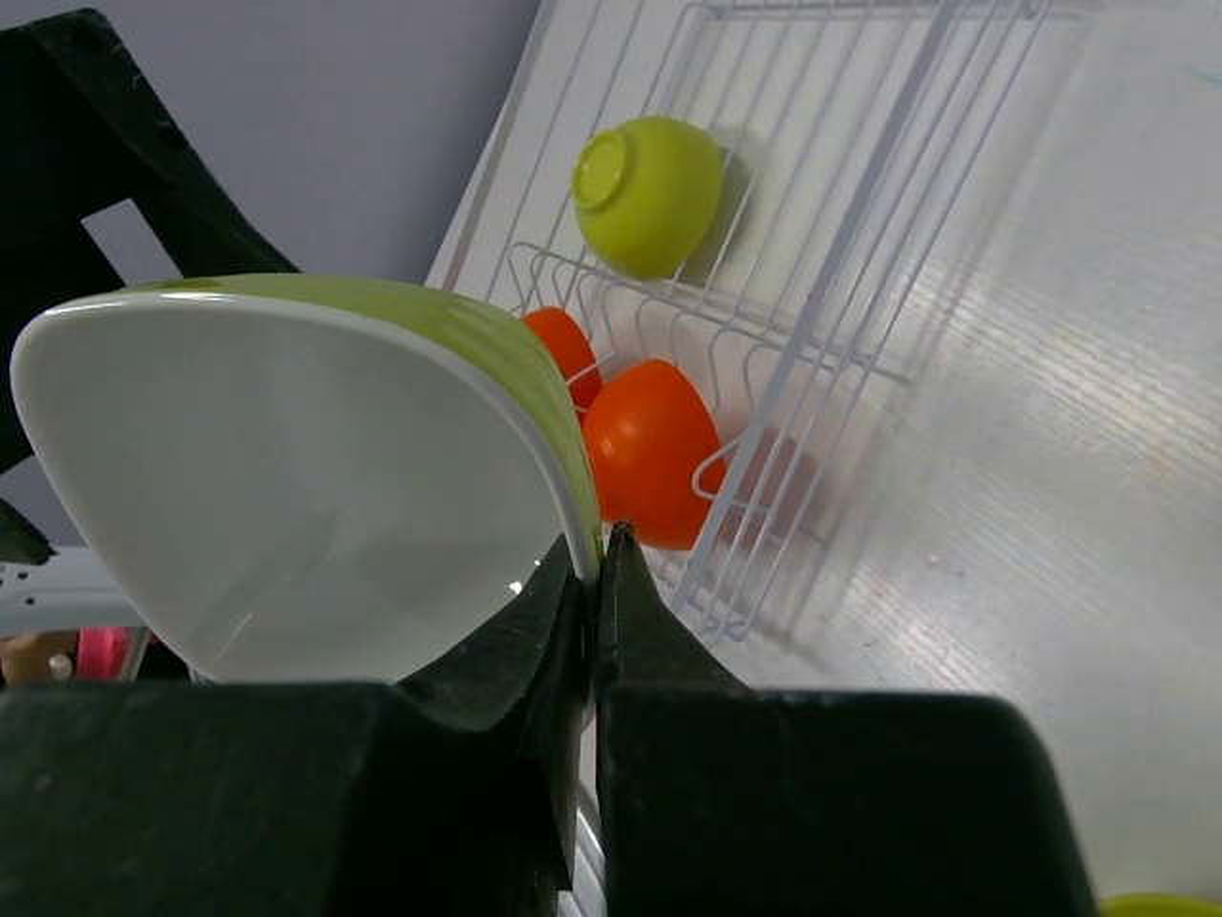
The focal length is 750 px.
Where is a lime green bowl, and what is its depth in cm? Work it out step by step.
Location: (646, 176)
Opposite edges: (646, 117), (646, 277)
Span in the image = 277 - 117 = 160 px
True span ≈ 10.1 cm
Depth = focal length * true span / span in the image = 750 * 10.1 / 160 = 47.3 cm
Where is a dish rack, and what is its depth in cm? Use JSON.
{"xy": [850, 113], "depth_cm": 45.1}
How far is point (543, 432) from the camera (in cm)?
12.3
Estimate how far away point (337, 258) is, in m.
0.791
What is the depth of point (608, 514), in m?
0.409
